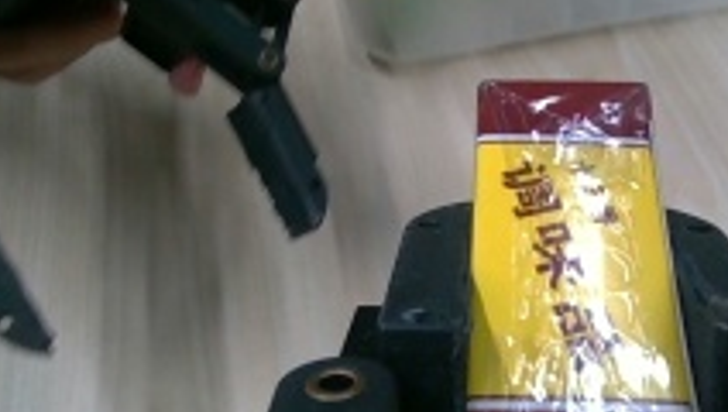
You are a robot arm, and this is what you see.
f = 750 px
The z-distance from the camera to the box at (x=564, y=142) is 96 millimeters.
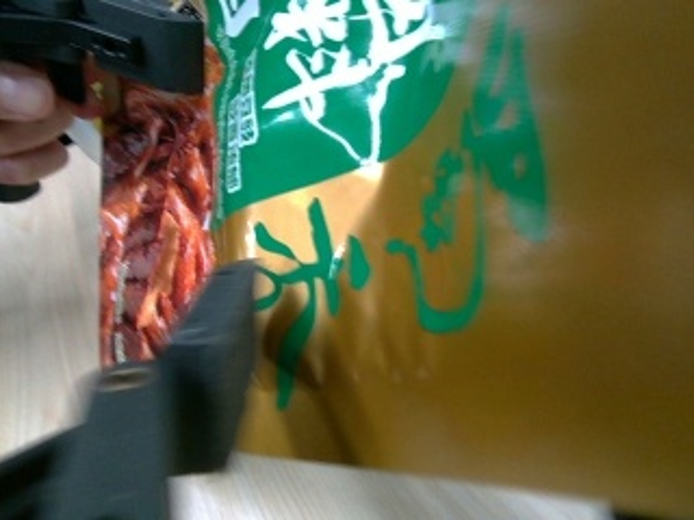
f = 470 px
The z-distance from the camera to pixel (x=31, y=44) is 148 millimeters.
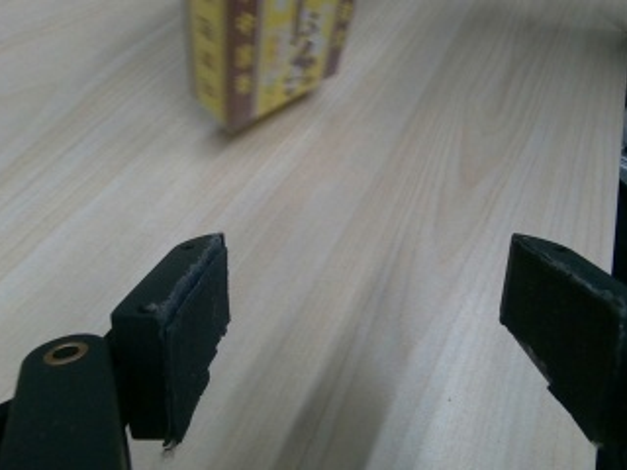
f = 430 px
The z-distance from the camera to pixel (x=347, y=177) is 175 millimeters.
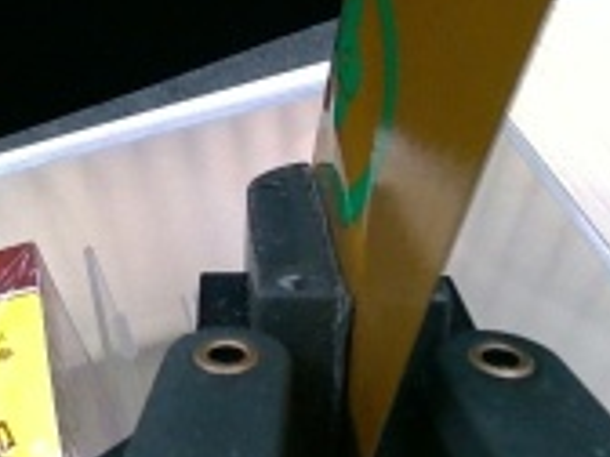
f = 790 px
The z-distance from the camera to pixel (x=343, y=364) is 80 millimeters.
